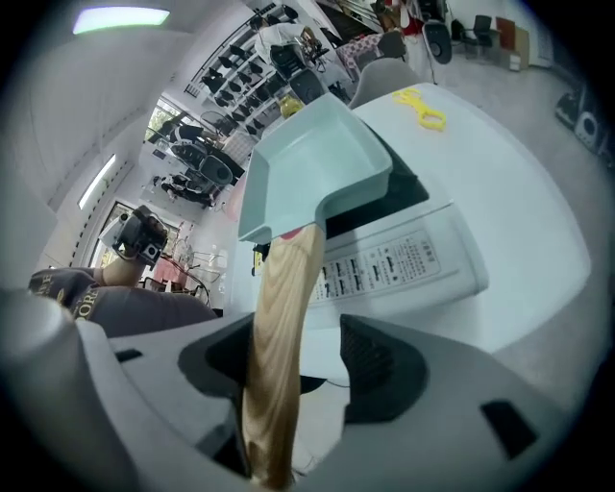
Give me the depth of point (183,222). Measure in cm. Approximately 365.4 cm
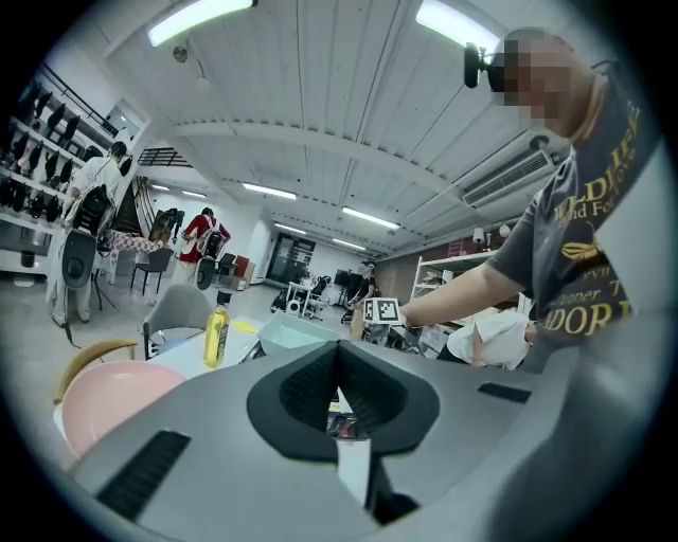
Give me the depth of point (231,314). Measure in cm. Approximately 260.7 cm
